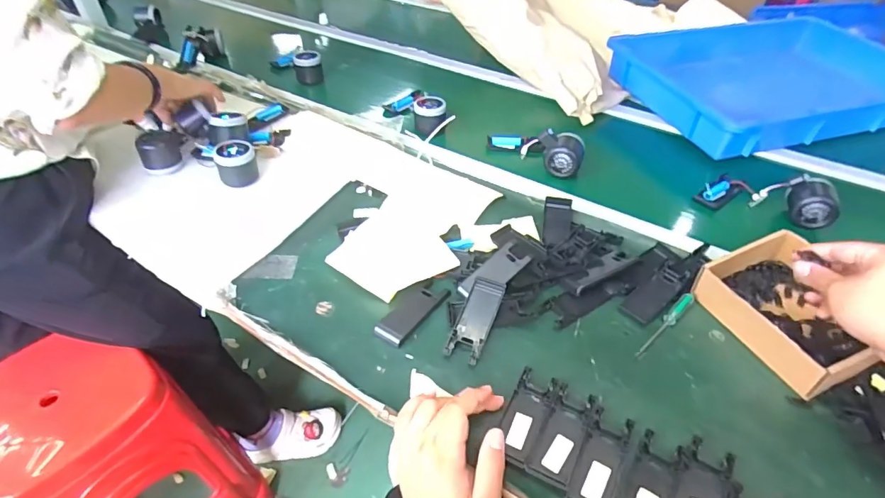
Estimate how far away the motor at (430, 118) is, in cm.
86.7
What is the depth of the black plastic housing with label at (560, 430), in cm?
46.3
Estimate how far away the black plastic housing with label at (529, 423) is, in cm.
47.6
